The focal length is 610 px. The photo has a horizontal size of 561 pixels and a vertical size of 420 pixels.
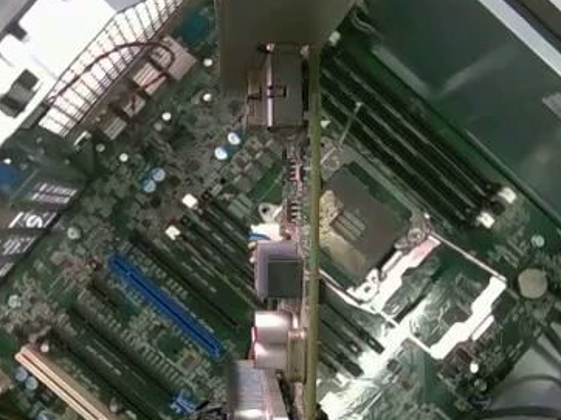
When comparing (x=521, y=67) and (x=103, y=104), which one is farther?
(x=103, y=104)

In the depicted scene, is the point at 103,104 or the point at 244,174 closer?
the point at 103,104

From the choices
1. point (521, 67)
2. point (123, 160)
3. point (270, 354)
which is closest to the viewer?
point (270, 354)

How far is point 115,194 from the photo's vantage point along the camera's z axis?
385 mm

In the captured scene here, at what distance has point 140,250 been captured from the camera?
14.83 inches

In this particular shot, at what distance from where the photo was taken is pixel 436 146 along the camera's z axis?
402mm

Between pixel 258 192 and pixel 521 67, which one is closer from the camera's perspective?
pixel 521 67

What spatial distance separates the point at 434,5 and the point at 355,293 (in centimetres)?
18.1

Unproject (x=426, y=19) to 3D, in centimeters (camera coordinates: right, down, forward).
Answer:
(7.1, -9.3, 31.0)

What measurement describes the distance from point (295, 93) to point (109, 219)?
287mm

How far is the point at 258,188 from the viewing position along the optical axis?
0.392 m

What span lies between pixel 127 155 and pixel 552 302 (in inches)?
11.46

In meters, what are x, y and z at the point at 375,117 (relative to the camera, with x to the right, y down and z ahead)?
(0.060, -0.059, 0.399)

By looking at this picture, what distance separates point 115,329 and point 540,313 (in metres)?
0.276

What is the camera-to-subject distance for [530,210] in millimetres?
407

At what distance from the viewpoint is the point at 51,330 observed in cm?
37.1

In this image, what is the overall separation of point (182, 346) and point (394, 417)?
146 millimetres

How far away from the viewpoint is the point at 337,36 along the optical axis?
0.383m

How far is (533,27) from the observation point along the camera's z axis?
10.06 inches

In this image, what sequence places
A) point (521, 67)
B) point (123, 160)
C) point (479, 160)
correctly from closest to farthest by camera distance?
point (521, 67)
point (123, 160)
point (479, 160)

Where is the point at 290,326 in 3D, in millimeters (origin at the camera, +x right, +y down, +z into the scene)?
(2, 26, 138)

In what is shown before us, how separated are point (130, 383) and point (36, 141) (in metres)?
0.171

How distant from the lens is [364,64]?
398mm
